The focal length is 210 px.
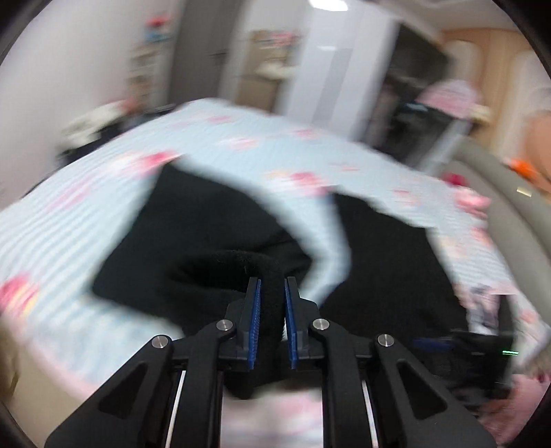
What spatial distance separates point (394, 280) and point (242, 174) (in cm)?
48.2

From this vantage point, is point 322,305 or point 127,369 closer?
point 127,369

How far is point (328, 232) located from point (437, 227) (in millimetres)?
553

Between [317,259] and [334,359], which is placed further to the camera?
[317,259]

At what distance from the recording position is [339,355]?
0.07 m

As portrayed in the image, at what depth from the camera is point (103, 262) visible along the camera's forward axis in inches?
11.12

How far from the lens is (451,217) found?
0.76m

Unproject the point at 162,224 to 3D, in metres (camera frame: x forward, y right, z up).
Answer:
(0.376, -0.219, 0.010)

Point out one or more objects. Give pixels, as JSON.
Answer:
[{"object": "black garment", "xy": [207, 221]}, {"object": "green light", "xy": [510, 353]}]

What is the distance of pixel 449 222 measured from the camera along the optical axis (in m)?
0.72

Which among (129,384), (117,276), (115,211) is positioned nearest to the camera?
(129,384)

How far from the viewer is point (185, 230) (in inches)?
14.87

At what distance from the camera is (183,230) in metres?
0.38

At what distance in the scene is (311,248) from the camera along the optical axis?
44.0cm

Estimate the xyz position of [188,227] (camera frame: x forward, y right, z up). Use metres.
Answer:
(0.384, -0.164, 0.004)

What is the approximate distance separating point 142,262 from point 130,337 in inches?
5.05

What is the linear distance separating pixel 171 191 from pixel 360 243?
466 millimetres

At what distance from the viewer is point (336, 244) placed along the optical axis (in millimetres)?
463
